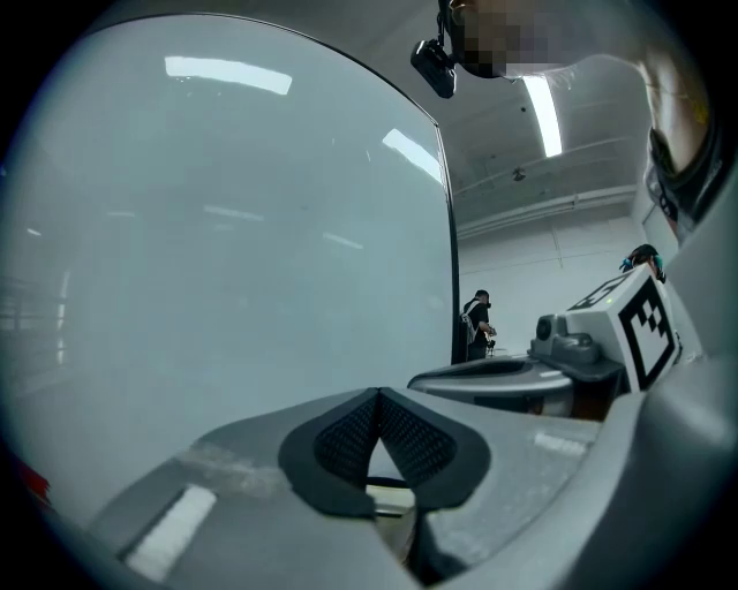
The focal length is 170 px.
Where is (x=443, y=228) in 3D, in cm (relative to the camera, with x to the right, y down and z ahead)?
(11.7, -11.3, 26.4)

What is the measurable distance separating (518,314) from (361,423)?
349.3 centimetres

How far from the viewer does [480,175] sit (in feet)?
6.888

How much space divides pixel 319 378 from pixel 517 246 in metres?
3.601

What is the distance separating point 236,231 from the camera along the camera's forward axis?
10.7 centimetres

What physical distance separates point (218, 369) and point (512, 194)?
139.70 inches

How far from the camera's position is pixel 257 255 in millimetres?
117

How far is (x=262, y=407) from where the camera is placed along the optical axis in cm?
11.1

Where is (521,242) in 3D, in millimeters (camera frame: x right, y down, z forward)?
(2600, -952, 2410)

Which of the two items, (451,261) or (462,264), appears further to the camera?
(462,264)

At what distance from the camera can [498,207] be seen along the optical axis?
241.8 cm

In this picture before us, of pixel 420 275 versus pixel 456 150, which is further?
pixel 456 150

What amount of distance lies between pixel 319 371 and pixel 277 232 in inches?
4.85

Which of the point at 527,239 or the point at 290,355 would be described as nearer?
the point at 290,355

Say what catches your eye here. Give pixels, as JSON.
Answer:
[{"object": "person", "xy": [475, 325]}]

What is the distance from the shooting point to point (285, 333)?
0.419 ft

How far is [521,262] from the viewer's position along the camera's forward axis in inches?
95.87

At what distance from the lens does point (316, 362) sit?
5.56 inches
